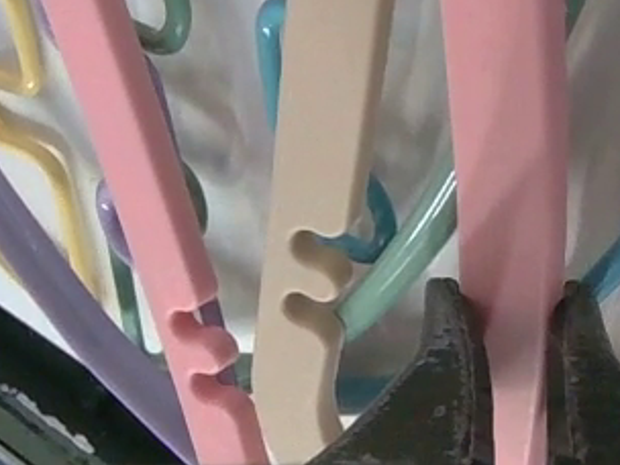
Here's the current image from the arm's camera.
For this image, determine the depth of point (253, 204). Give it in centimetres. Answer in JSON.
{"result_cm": 20}
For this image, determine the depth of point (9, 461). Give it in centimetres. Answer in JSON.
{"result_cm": 39}
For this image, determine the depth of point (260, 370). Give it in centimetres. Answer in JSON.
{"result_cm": 18}
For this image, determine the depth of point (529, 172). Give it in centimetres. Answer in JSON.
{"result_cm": 11}
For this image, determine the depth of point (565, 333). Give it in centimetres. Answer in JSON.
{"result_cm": 11}
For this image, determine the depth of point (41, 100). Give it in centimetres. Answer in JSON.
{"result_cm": 25}
